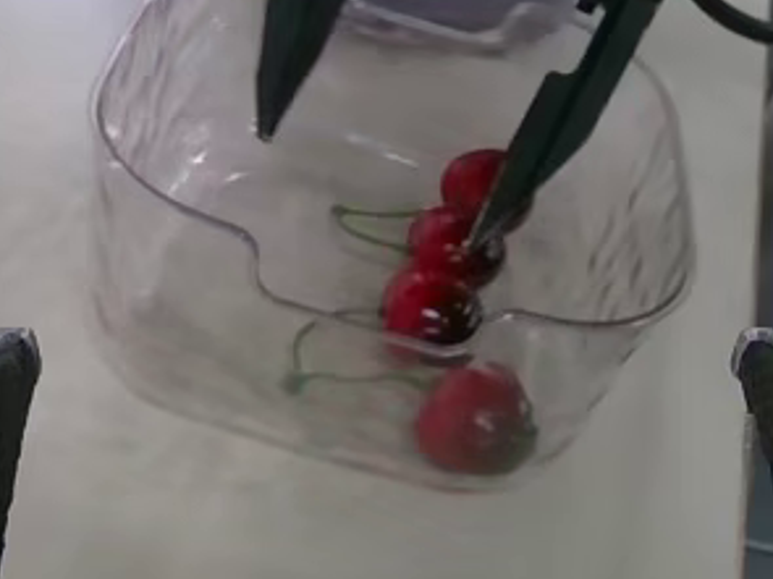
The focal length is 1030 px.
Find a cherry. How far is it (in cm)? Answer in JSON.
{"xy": [478, 428], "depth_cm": 26.7}
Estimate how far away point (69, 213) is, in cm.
32.2
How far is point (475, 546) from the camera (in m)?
0.271
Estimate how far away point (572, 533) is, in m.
0.281
